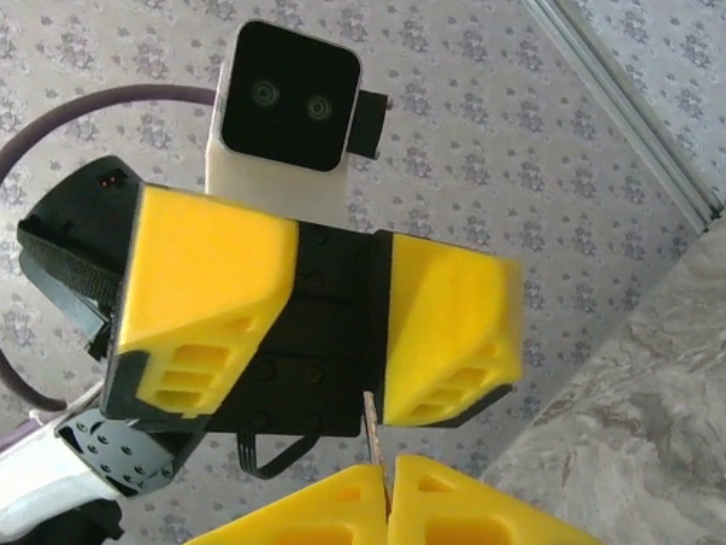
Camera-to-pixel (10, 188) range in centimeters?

Around 68.4 centimetres

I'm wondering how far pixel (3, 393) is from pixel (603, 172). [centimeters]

Around 87.6 centimetres

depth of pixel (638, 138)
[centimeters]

Around 82.8 centimetres

